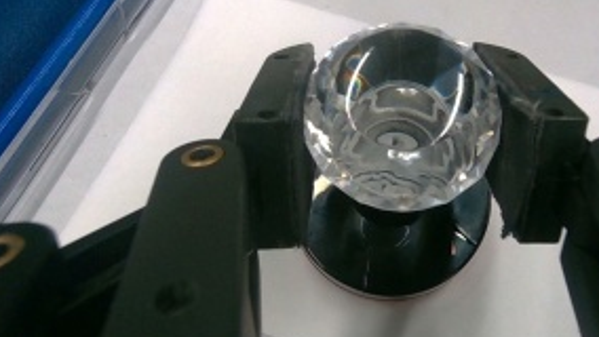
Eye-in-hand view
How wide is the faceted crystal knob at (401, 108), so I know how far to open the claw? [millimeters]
39 mm
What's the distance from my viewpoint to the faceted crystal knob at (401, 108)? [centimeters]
9.7 cm
